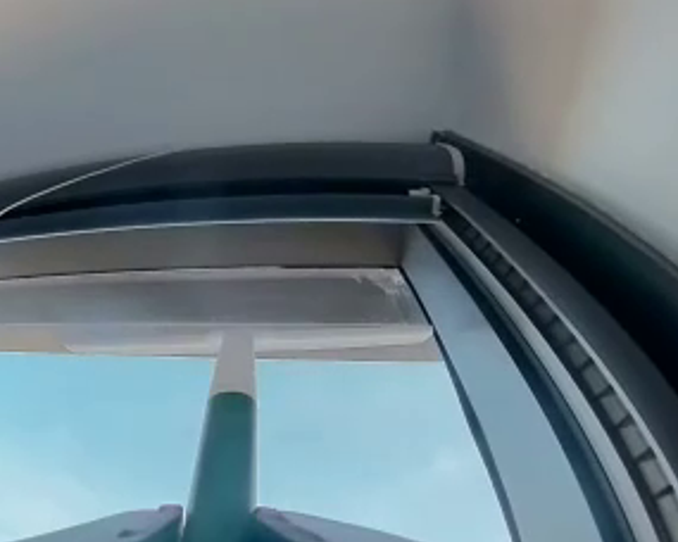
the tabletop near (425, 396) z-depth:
No tabletop visible
